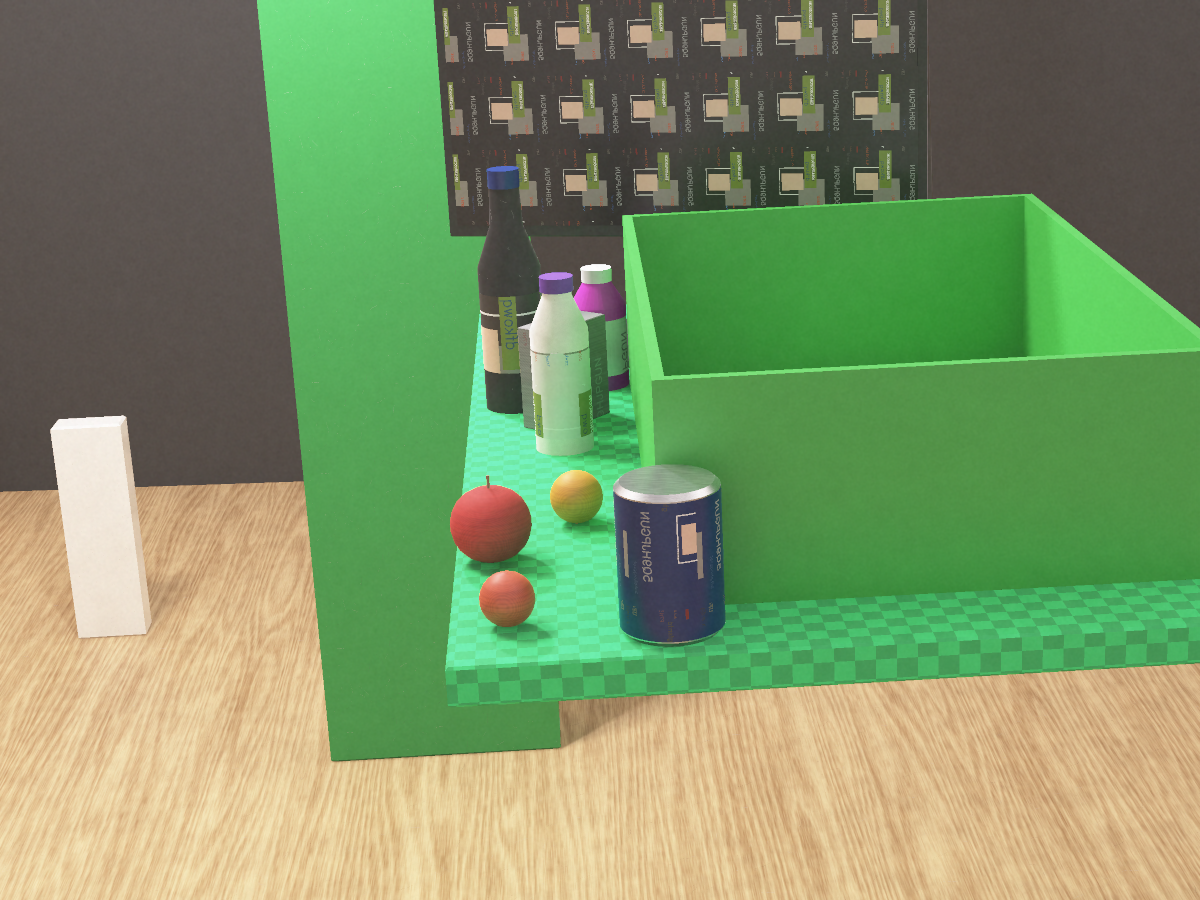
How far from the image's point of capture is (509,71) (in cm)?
211.2

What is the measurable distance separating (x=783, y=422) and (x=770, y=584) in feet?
0.398

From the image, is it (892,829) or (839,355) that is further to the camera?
(892,829)

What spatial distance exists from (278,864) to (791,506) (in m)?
1.669

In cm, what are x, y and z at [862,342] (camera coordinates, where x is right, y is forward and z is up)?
(26.0, 202.4, 10.6)

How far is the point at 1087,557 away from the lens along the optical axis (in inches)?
57.64

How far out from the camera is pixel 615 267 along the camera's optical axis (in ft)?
14.460

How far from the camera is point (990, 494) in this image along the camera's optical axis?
144.8 cm

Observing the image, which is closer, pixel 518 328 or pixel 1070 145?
pixel 518 328

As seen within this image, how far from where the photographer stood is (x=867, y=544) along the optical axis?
1457 mm

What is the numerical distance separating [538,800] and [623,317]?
1.239 meters

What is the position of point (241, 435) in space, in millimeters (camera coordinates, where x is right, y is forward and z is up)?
(-799, 4556, 32)

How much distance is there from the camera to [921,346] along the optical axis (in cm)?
202.6

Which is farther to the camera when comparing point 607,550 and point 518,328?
point 518,328

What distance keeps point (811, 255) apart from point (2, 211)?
9.419 ft

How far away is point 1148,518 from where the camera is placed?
1.456 m

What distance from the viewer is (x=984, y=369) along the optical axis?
4.659 feet
